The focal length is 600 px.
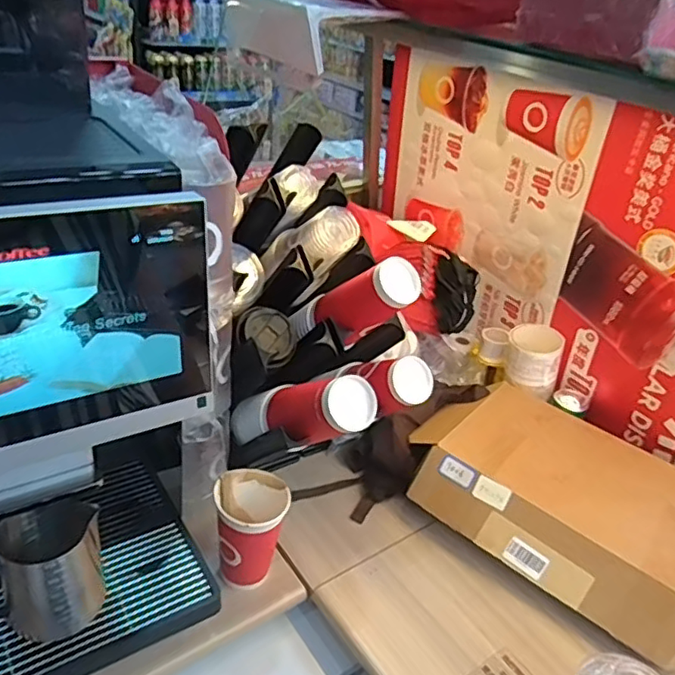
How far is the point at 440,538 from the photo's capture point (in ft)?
2.732

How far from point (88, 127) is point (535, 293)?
741 mm

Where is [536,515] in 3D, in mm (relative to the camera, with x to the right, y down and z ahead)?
(253, 227, 769)

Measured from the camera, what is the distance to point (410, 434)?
36.37 inches

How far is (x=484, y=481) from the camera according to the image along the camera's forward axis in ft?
2.626

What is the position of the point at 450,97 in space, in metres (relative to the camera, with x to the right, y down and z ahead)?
(0.195, -0.413, 1.046)

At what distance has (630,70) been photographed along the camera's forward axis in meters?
0.563

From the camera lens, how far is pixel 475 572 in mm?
798

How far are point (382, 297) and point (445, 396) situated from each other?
34.2 centimetres

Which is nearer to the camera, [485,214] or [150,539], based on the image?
[150,539]

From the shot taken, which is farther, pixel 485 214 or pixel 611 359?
pixel 485 214

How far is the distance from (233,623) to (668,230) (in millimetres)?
746

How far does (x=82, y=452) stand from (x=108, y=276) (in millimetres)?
467

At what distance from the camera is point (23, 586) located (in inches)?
21.42

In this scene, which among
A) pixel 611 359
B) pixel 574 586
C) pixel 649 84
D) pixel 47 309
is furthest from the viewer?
pixel 611 359

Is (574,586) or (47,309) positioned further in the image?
(574,586)

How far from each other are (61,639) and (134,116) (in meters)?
0.572

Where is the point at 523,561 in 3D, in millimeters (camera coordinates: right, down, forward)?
(234, 283, 763)

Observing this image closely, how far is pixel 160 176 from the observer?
517mm

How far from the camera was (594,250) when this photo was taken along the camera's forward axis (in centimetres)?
91.0

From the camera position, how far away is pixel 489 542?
78.2 centimetres

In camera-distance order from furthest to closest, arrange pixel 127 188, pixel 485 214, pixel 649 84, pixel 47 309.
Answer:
pixel 485 214 → pixel 649 84 → pixel 127 188 → pixel 47 309

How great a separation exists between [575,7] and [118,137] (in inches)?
18.02
